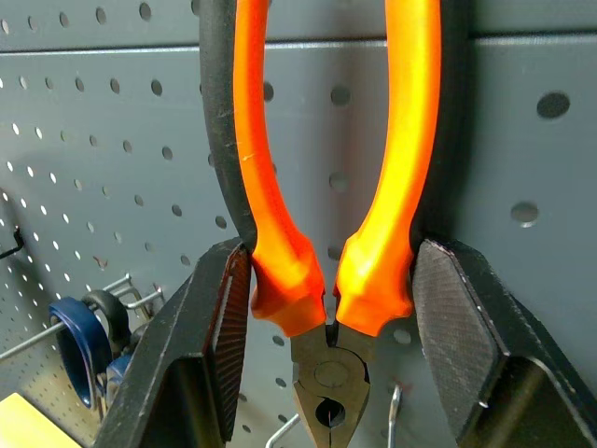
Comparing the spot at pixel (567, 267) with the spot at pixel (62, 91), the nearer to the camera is the spot at pixel (567, 267).
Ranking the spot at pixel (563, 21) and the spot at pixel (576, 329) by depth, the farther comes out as the spot at pixel (576, 329).
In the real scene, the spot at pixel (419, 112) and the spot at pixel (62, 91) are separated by 6 inches, point to point.
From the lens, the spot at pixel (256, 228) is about 3 inches away.
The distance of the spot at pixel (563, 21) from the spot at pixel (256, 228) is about 3 inches.
